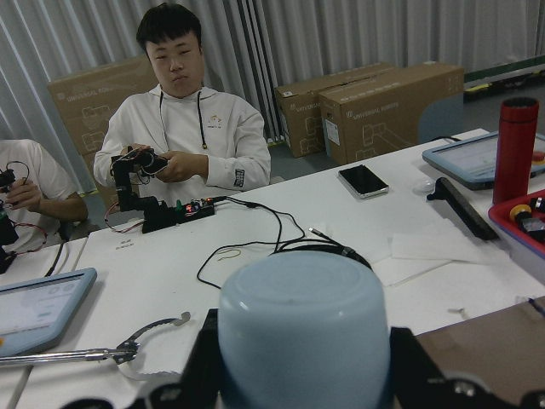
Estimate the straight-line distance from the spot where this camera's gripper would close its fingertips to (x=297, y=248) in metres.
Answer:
0.67

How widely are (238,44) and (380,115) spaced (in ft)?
4.03

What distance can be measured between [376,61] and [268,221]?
9.035 ft

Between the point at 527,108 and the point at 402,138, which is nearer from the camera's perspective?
the point at 527,108

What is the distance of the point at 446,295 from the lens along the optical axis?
0.66 m

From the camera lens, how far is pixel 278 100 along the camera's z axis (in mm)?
3081

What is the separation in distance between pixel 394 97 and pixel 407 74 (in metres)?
0.32

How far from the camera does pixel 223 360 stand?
5.14 inches

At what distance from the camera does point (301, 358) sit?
4.42 inches

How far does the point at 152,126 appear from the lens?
134.5 centimetres

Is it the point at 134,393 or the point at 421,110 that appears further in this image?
the point at 421,110

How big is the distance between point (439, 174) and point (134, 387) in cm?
82.4

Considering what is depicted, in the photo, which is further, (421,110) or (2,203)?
(421,110)

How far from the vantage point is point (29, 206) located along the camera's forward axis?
1.18 meters

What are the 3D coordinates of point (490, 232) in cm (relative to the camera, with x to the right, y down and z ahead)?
(40.6, 5.2, 74.2)

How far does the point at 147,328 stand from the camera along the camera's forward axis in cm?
71.7

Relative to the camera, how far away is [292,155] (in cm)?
316.0

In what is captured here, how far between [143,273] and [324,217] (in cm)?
43.2

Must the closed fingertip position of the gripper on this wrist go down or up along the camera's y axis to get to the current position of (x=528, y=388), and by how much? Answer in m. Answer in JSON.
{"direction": "down", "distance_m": 0.144}

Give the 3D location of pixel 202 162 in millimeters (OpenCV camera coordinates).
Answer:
(-231, -135, 1270)

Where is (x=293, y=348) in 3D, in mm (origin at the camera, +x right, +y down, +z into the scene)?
(5, 41, 112)

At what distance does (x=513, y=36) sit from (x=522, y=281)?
11.474 ft

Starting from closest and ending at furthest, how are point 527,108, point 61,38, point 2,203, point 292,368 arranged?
point 292,368 → point 527,108 → point 2,203 → point 61,38

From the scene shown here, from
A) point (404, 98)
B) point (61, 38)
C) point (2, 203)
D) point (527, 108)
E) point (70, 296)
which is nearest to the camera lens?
point (527, 108)

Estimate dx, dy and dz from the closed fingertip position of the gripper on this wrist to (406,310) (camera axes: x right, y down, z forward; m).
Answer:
(0.206, 0.117, 0.493)

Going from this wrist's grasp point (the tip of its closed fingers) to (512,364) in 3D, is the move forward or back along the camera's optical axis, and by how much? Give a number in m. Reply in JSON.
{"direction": "forward", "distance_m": 0.298}

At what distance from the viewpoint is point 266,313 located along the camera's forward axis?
11.5cm
